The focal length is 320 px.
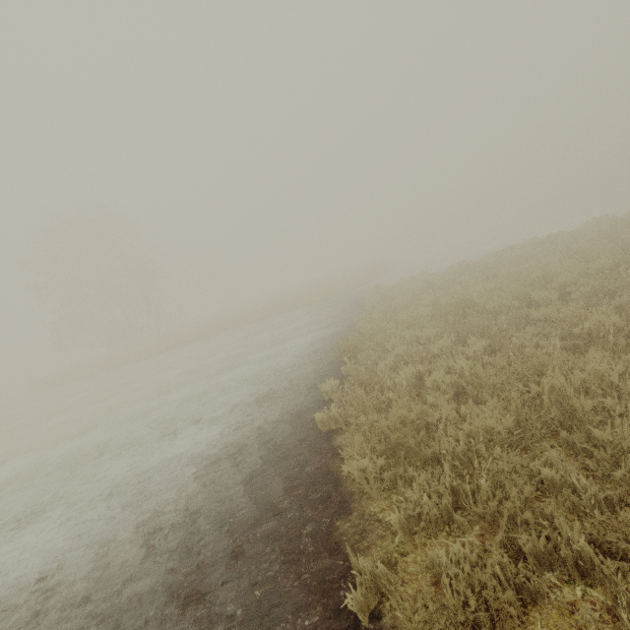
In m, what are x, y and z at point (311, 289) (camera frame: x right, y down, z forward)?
(-0.36, -2.64, 33.12)

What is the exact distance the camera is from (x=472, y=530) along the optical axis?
2961 mm

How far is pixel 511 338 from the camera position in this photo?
6.00 meters

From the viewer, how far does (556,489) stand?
305 centimetres

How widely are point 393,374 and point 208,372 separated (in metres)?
10.00

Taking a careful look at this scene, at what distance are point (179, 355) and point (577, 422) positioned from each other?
2235 centimetres

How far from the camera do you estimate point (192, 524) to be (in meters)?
4.39

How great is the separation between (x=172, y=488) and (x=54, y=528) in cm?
225

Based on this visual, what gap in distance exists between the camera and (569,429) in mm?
3486

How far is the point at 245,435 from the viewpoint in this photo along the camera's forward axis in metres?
6.51

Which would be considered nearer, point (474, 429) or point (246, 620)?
point (246, 620)

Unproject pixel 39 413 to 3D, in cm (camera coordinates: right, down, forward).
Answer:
(-1575, 566, 1803)

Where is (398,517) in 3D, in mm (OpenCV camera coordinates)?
(813, 1978, 3080)

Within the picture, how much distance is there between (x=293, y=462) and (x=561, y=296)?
767 cm

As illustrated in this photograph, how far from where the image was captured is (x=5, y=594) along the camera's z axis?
432 cm

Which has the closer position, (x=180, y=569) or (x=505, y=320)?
(x=180, y=569)

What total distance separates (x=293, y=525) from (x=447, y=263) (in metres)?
23.5

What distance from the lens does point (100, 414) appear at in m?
13.0

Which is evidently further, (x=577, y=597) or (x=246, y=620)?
(x=246, y=620)

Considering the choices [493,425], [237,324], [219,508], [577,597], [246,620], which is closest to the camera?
[577,597]

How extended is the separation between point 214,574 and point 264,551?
22.9 inches

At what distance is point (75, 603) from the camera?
3.73 metres

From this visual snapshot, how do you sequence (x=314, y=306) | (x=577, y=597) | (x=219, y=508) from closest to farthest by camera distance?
(x=577, y=597) < (x=219, y=508) < (x=314, y=306)
